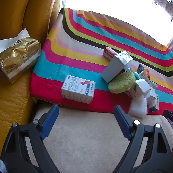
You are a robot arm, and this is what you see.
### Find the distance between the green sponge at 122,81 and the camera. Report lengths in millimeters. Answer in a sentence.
Along the camera's viewing axis, the green sponge at 122,81 is 186 mm out.

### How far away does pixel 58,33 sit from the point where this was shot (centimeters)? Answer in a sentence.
Pixel 58,33 has a depth from the camera of 25.3 cm.

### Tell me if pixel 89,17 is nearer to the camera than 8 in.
no

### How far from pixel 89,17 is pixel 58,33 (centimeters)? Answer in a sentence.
The distance separating pixel 58,33 and pixel 89,17 is roughly 33.1 cm.

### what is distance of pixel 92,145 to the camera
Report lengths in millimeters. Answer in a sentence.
Looking through the camera, pixel 92,145 is about 109 mm away.

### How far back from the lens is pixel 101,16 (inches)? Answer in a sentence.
Pixel 101,16 is at a depth of 16.3 in.

